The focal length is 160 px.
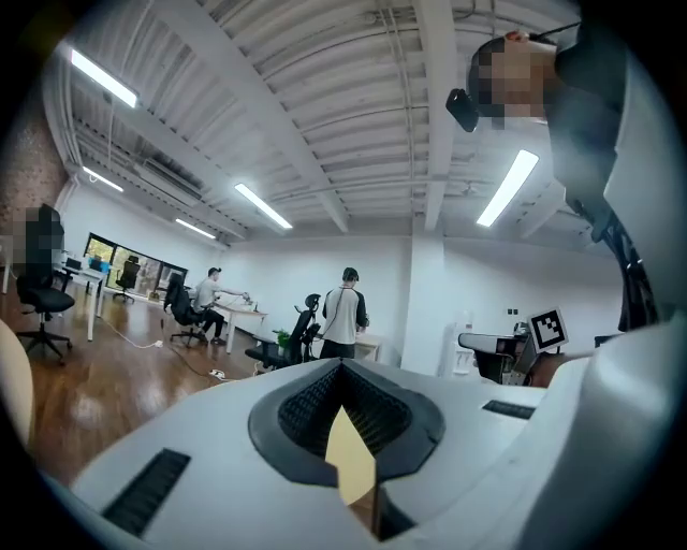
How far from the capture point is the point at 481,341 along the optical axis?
0.219 meters

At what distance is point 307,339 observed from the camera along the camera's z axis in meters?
1.650

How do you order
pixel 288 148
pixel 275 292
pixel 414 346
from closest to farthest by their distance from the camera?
pixel 288 148
pixel 414 346
pixel 275 292

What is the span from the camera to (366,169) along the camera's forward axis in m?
2.024

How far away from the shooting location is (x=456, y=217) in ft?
8.450

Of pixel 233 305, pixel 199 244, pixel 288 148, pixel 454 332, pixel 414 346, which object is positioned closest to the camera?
pixel 288 148

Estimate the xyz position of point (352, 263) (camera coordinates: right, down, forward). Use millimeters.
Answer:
(197, -186, 3140)

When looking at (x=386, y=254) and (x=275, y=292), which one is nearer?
(x=386, y=254)

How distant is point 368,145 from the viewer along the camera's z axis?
5.420 feet

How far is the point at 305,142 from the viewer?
5.508 feet

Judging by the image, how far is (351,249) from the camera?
3.216m

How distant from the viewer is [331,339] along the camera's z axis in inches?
63.07

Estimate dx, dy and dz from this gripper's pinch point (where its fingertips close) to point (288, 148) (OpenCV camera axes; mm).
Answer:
(-616, -1452, 1400)

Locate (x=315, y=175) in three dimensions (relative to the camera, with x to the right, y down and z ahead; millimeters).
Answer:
(-376, -1340, 2015)

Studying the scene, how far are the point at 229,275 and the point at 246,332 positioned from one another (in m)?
1.893

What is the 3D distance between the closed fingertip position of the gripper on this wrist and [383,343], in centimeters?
284.2

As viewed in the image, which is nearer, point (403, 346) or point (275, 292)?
point (403, 346)

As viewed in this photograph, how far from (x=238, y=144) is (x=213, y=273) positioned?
2.172 m

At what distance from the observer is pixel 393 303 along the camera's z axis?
8.939 ft

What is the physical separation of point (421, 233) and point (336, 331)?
2.221 m

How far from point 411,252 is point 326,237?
5.834 ft

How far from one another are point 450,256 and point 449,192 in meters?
1.080

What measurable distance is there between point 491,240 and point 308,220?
378.0 cm

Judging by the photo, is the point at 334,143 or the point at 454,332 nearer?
the point at 334,143

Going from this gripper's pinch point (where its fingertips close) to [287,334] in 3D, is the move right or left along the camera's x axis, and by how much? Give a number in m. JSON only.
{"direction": "left", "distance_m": 0.624}

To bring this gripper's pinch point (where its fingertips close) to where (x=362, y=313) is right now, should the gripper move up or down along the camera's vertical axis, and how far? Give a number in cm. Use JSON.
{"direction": "down", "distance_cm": 36.1}

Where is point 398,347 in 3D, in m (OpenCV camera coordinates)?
(0.951, 1.257, 2.525)
